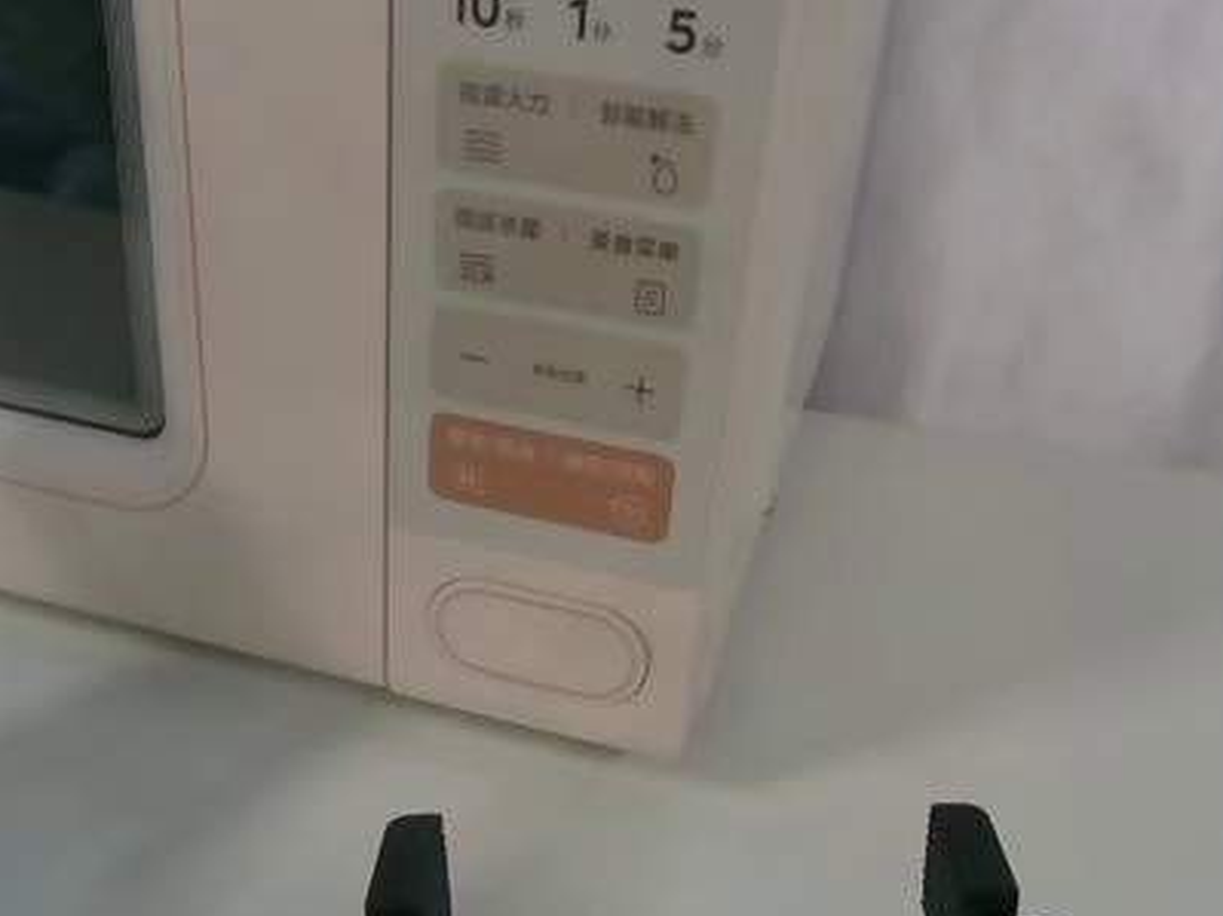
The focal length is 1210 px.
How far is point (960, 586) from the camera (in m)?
0.42
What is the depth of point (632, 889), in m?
0.29
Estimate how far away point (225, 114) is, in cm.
26.2
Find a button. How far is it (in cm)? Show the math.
Location: (544, 638)
Endpoints: (433, 620), (647, 660)
Apparent size = sqrt((647 - 433)**2 + (660 - 620)**2) = 218 px
Real size ~ 5.5 cm
Distance from the camera = focal length * real size / apparent size = 1210 * 5.5 / 218 = 30.5 cm
